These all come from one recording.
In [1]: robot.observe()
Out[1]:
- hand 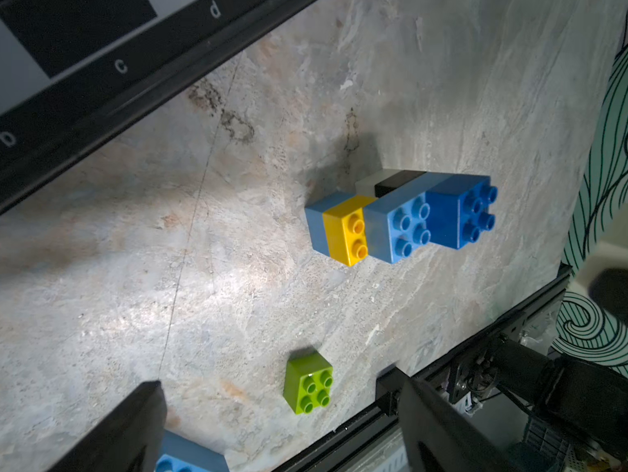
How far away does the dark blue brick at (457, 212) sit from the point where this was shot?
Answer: 0.162 m
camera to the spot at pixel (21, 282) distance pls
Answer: 0.107 m
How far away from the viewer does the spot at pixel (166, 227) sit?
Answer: 0.139 m
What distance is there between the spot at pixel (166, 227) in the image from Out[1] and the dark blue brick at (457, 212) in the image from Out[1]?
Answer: 0.159 m
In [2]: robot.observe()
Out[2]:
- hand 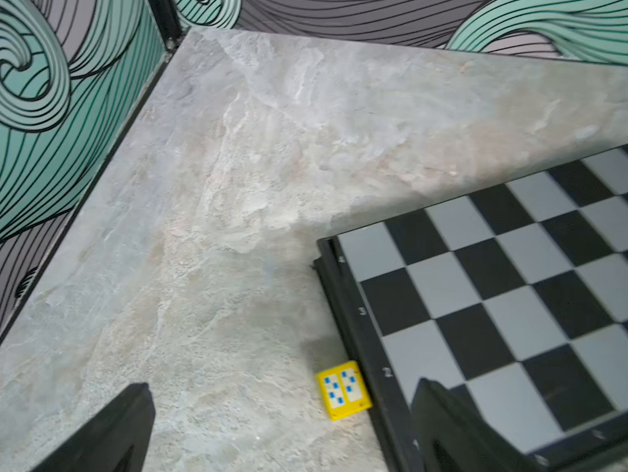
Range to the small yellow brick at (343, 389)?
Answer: 0.193 m
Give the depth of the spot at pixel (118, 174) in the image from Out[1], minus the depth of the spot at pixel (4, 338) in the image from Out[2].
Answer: -0.099 m
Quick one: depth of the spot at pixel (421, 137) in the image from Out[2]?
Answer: 0.353 m
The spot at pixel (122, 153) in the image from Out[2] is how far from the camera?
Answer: 0.311 m
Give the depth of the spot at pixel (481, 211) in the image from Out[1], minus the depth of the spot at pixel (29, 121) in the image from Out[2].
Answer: -0.083 m
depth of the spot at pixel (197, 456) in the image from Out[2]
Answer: 0.191 m
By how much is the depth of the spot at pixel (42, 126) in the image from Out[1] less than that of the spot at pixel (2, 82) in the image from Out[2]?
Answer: 0.152 m
